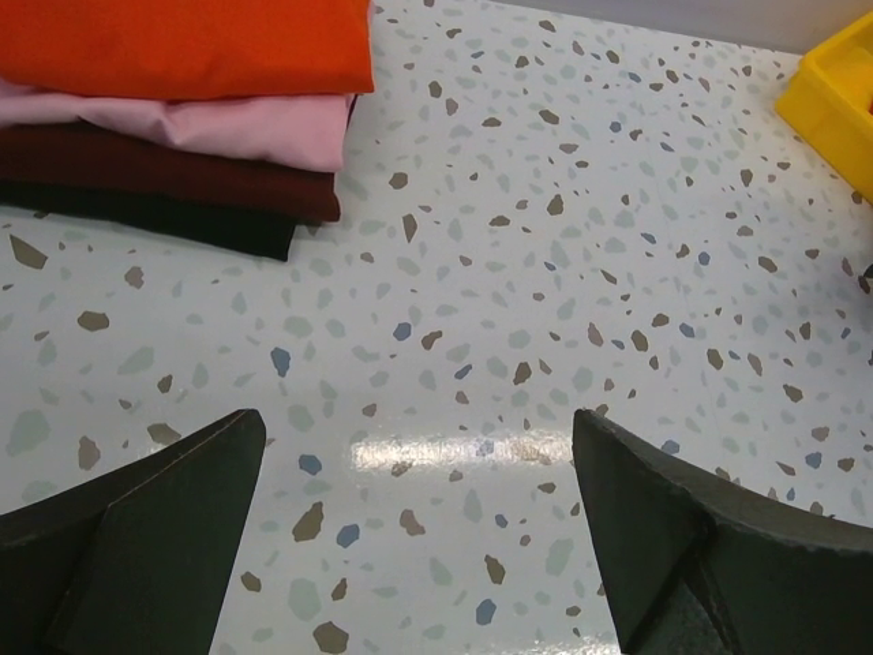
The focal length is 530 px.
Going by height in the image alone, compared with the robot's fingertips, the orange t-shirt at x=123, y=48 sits higher.
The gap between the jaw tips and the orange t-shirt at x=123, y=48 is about 31.2 centimetres.
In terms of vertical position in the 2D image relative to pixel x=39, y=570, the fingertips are further up.
